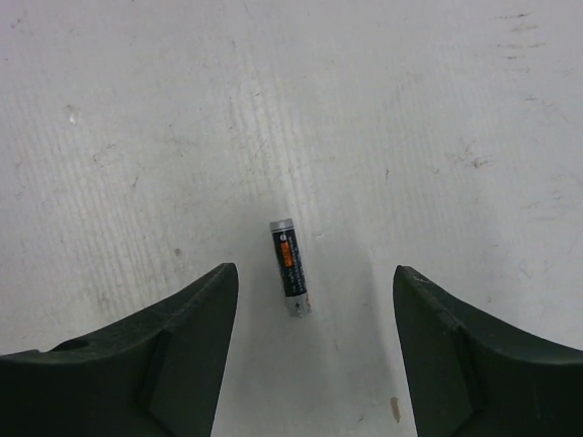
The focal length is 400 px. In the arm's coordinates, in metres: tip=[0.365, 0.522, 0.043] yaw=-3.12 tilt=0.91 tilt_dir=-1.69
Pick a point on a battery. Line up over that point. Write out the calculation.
Battery: pixel (281, 230)
Where the gripper would land: (303, 268)
Offset right in the picture ≈ -0.010 m
Offset up in the picture ≈ 0.016 m
Picture right, in the arm's axes = (cos(yaw), sin(yaw)) = (cos(-3.12), sin(-3.12)) = (-1.000, -0.022)
Picture up, in the arm's axes = (-sin(yaw), cos(yaw)) = (0.022, -1.000)
Move = offset right × picture right + offset up × picture up = -0.010 × (-1.000, -0.022) + 0.016 × (0.022, -1.000) = (0.010, -0.016) m
Goal = tip + move = (0.365, 0.522) + (0.010, -0.016) = (0.375, 0.506) m
Distance to move = √(0.010² + (-0.016)²) = 0.019 m
Already lined up (within 0.02 m)? 0.019 < 0.02, so yes
